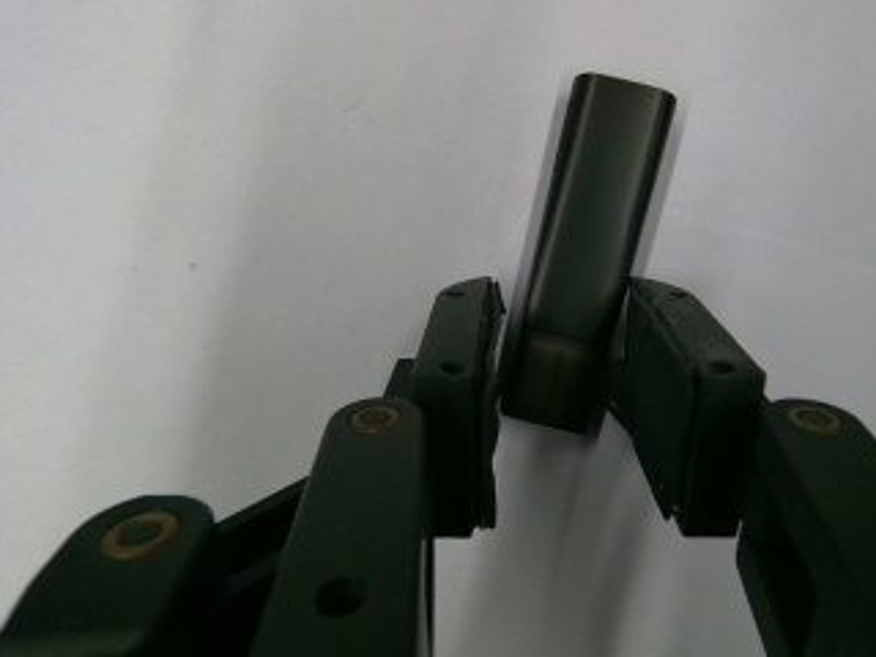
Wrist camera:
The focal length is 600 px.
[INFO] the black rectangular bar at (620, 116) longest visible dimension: 2 in
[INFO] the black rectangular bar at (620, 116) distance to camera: 4 in
